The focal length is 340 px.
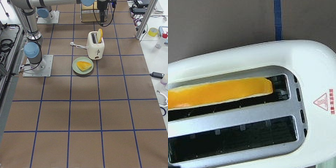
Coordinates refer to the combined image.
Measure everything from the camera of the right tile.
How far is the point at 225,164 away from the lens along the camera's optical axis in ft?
1.141

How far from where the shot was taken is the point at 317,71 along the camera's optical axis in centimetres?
32.9

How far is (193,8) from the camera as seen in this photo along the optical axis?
479mm

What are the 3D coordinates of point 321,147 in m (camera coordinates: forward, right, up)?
(0.338, 0.068, -0.061)

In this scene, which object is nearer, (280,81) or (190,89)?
(190,89)

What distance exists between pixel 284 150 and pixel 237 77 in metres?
0.087

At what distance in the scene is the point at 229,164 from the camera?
34.6cm

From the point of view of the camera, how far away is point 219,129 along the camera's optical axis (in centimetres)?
37.0

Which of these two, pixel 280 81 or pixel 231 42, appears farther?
pixel 231 42

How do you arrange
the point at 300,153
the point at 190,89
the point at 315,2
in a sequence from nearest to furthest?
1. the point at 190,89
2. the point at 300,153
3. the point at 315,2

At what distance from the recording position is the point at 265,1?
47.6 cm

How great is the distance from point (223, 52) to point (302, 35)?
180 millimetres

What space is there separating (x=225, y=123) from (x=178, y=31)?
0.200 m

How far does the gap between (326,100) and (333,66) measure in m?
0.034

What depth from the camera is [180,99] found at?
0.265 meters

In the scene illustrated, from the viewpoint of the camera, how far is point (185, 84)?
33.9 cm

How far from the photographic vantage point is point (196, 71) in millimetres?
333

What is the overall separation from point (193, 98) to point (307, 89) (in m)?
0.120

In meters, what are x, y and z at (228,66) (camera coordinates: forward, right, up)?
(0.331, -0.022, 0.018)

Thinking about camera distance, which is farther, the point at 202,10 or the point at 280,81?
the point at 202,10

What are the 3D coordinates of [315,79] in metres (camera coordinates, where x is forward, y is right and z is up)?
(0.330, 0.062, 0.004)

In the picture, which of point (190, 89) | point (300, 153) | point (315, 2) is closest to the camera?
point (190, 89)

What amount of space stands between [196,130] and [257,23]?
20.1cm
